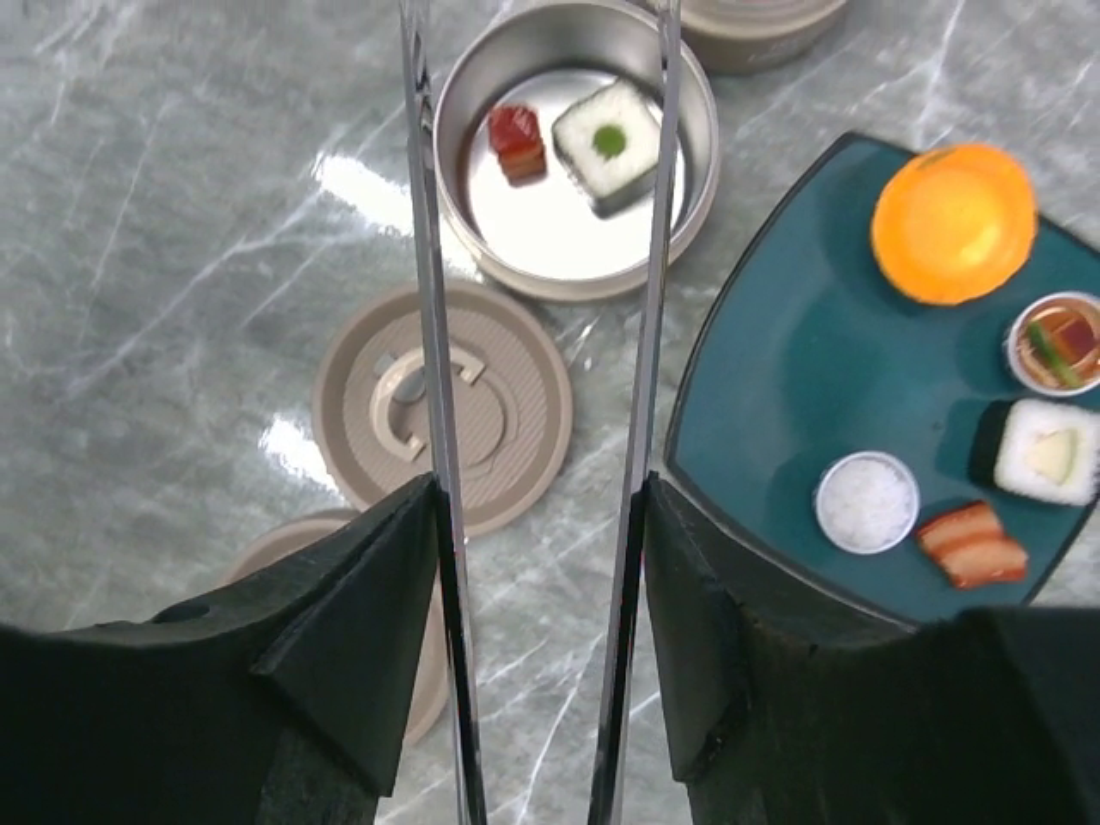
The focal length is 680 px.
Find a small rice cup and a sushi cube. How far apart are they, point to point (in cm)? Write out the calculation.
Small rice cup: pixel (868, 494), depth: about 27.7 cm
Sushi cube: pixel (609, 133), depth: about 28.2 cm
Offset in the image plane: about 18.4 cm
Depth offset = 28.2 - 27.7 = 0.5 cm
Distance = sqrt(offset in the image plane^2 + depth offset^2) = sqrt(18.4^2 + 0.5^2) = 18.4 cm
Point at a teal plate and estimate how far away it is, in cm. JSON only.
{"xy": [815, 368], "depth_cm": 29.7}
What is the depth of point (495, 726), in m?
0.316
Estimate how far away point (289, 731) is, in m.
0.071
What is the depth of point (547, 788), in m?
0.316
